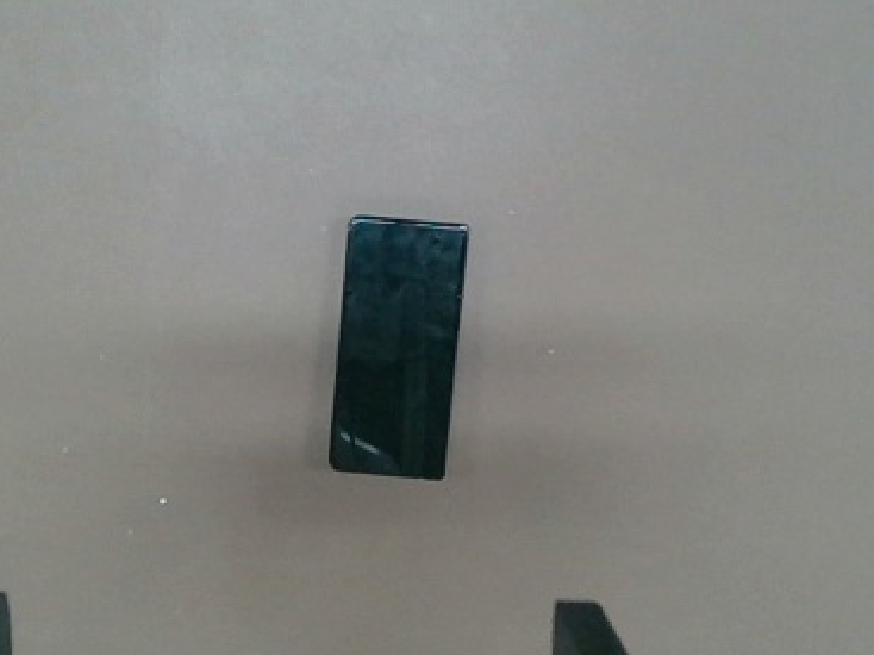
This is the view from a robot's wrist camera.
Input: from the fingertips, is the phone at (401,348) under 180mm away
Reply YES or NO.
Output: NO
